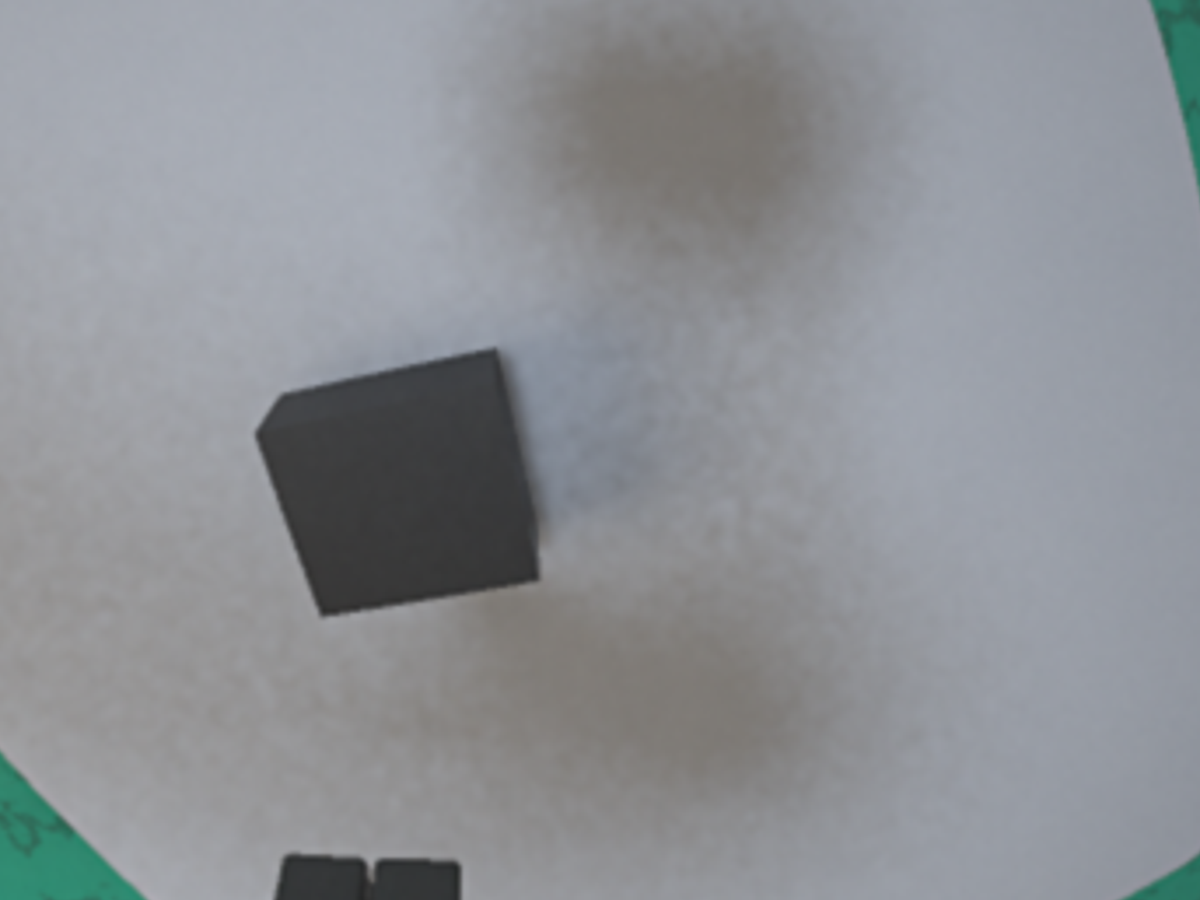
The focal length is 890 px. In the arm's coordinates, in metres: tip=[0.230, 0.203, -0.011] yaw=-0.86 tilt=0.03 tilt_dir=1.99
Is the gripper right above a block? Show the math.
Block: pixel (404, 485)
Where the gripper would land: (424, 568)
Gap right in the picture ≈ -0.003 m
Gap up in the picture ≈ 0.015 m
Picture right, in the arm's axes = (cos(yaw), sin(yaw)) = (cos(-0.86), sin(-0.86)) = (0.652, -0.758)
Picture up, in the arm's axes = (-sin(yaw), cos(yaw)) = (0.758, 0.652)
Move = gap right * picture right + gap up * picture up = -0.003 * (0.652, -0.758) + 0.015 * (0.758, 0.652) = (0.009, 0.012) m
Target = tip + move = (0.230, 0.203) + (0.009, 0.012) = (0.239, 0.215) m
Distance to move = sqrt(0.009^2 + 0.012^2) = 0.015 m
Lined up (within 0.02 m)? 0.015 < 0.02, so yes
